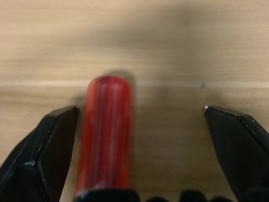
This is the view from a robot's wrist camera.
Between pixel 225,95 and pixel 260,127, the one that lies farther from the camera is pixel 225,95.
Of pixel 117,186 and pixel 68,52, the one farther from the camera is pixel 68,52.
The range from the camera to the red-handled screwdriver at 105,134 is 87 mm.
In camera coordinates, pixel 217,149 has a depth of 90 mm.
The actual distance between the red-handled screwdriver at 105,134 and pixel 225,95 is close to 72 mm.
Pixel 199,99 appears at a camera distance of 110 mm.
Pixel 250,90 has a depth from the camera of 112 mm.
